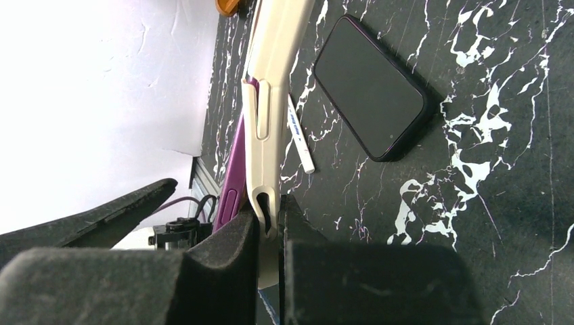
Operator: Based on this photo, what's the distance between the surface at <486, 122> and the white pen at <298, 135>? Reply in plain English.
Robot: I get 21.3cm.
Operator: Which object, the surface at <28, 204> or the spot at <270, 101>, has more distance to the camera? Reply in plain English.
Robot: The more distant is the surface at <28, 204>.
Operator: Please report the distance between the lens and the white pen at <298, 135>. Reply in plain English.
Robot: It's roughly 37.3cm from the lens.
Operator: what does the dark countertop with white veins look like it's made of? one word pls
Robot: Marble
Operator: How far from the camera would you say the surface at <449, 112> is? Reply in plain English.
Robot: 22.0cm, roughly.
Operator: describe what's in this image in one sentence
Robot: A wrist-camera view of a black gripper at a cream-coloured strip-like object with a purple edge, over a dark white-veined surface with a black phone-like slab and a slim white stick on it, next to a white wall.
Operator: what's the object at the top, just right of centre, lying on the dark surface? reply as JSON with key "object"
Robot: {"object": "black rectangular slab with rounded corners, looks like a smartphone"}
